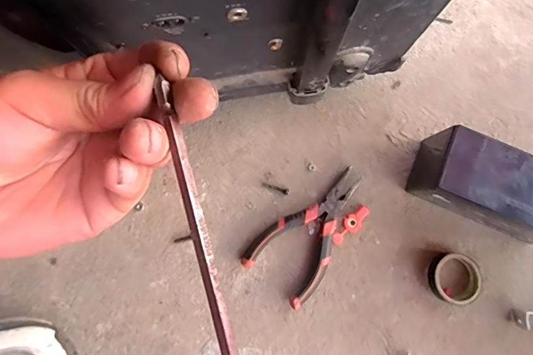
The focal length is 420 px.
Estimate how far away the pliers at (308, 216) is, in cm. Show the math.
Edge pixels: (248, 268), (351, 165)
Physical size across the line of sight ≈ 15.0 cm
Apparent size = √((351 − 248)² + (268 − 165)²) = 146 px
Depth = focal length × physical size ÷ apparent size = 420 × 15.0 ÷ 146 = 43.2 cm
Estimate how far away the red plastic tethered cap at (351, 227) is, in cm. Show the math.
Edge pixels: (332, 238), (369, 210)
Physical size across the line of sight ≈ 4.9 cm
Apparent size = √((369 − 332)² + (238 − 210)²) = 46 px
Depth = focal length × physical size ÷ apparent size = 420 × 4.9 ÷ 46 = 44.7 cm
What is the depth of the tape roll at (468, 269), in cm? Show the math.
Edge pixels: (427, 278), (481, 278)
Physical size across the line of sight ≈ 5.5 cm
Apparent size = 481 − 427 = 54 px
Depth = focal length × physical size ÷ apparent size = 420 × 5.5 ÷ 54 = 42.8 cm
